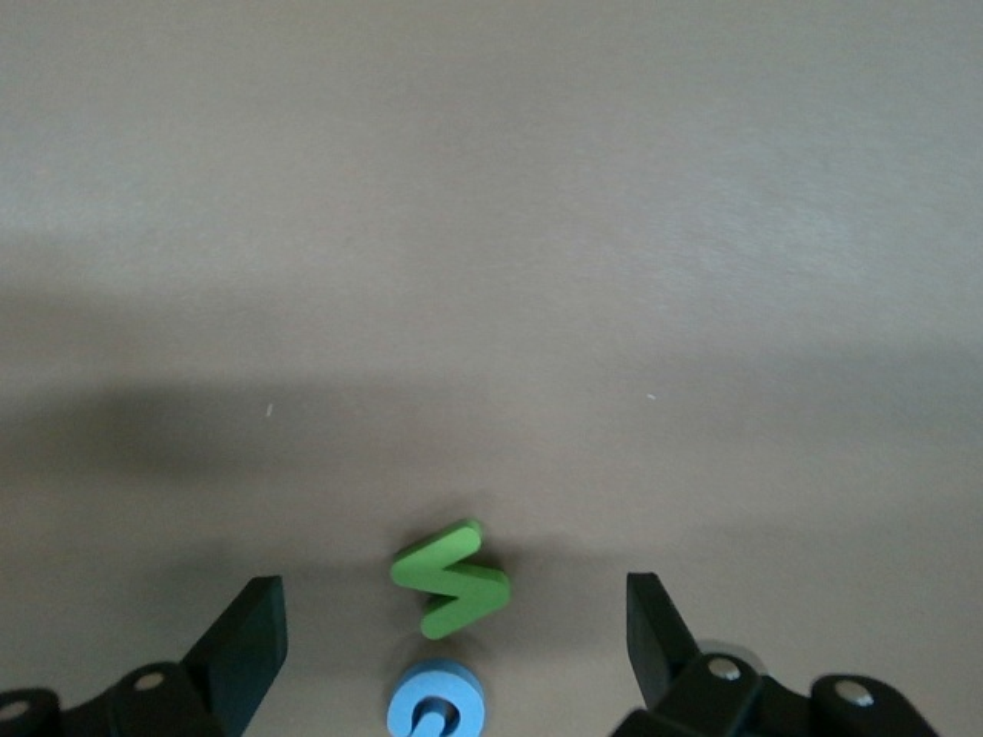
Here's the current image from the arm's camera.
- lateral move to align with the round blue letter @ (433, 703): 1.0 centimeters to the left
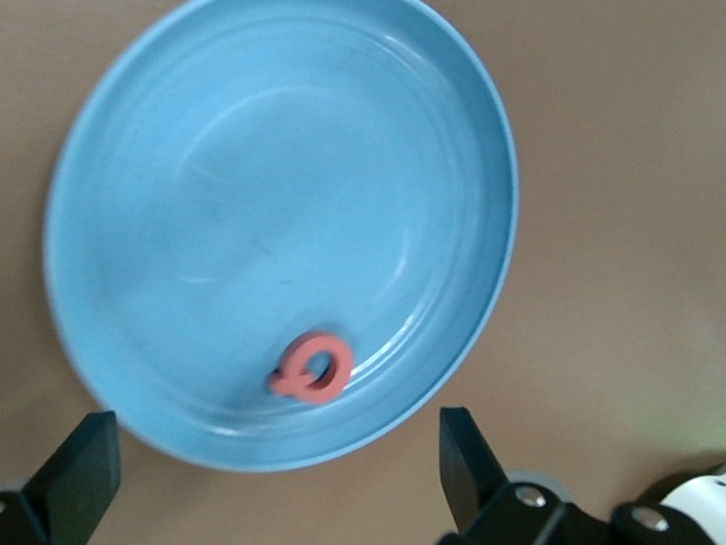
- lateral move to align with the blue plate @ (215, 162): 2.7 centimeters to the left
